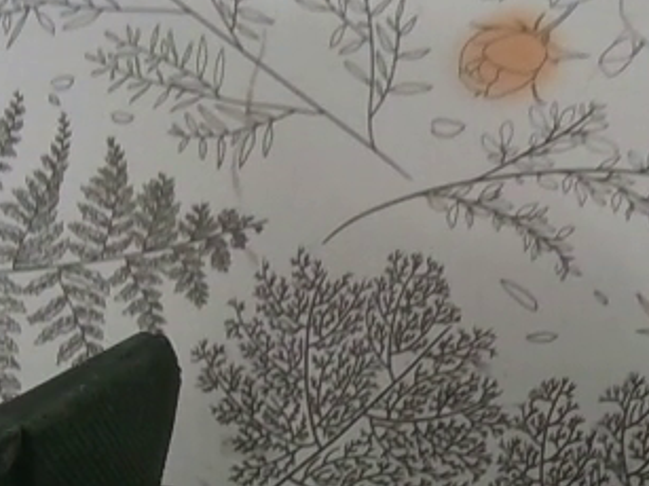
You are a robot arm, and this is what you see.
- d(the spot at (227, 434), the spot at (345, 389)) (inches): 1.0
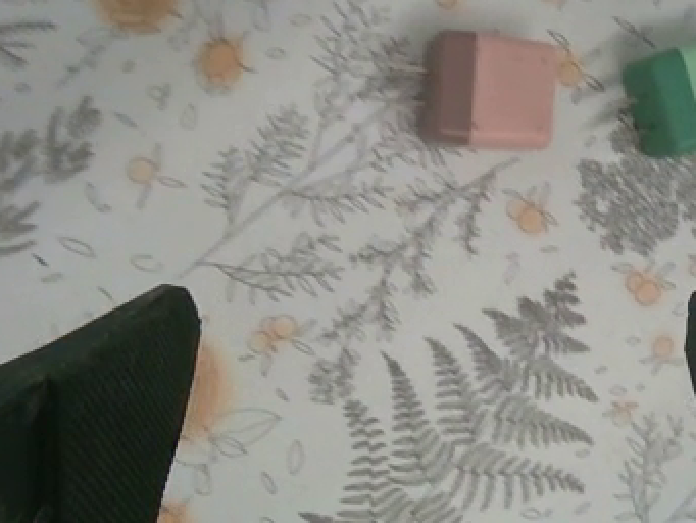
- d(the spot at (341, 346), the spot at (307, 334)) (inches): 0.6
